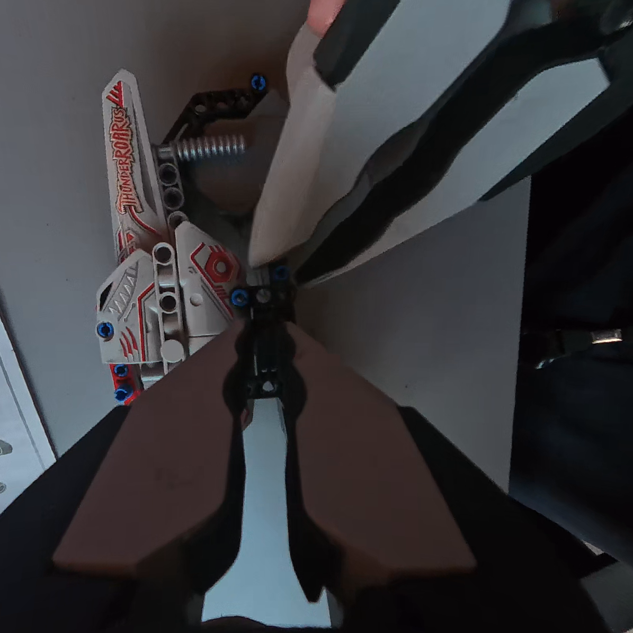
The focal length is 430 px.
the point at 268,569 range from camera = 22.8 cm
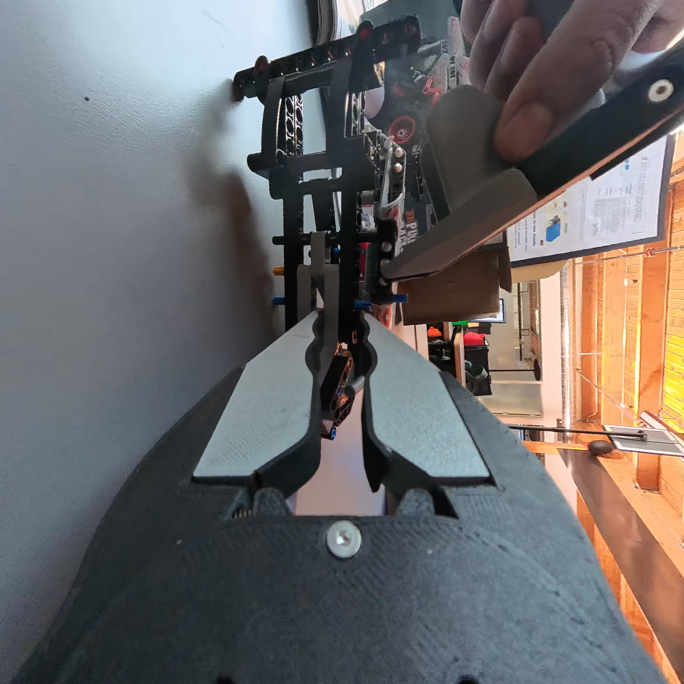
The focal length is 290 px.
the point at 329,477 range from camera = 20.8 cm
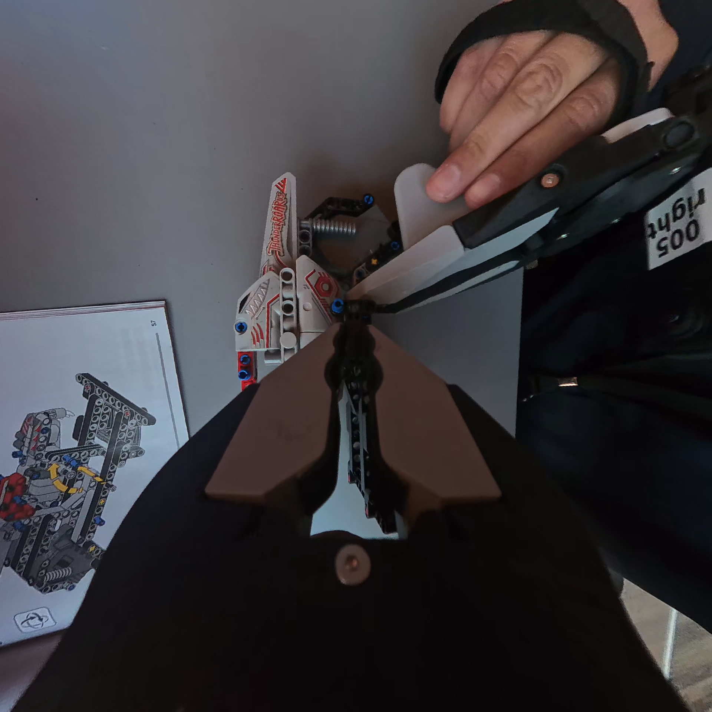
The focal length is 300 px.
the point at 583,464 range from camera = 26.7 cm
